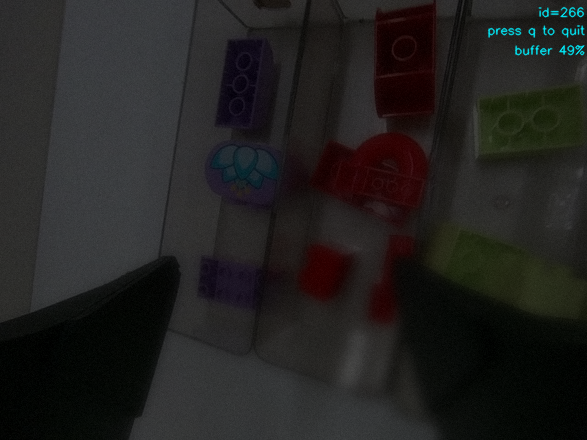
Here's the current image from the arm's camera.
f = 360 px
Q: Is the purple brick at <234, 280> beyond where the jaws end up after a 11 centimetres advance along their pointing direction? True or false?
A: False
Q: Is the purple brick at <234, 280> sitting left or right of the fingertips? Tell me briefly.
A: The purple brick at <234, 280>? left.
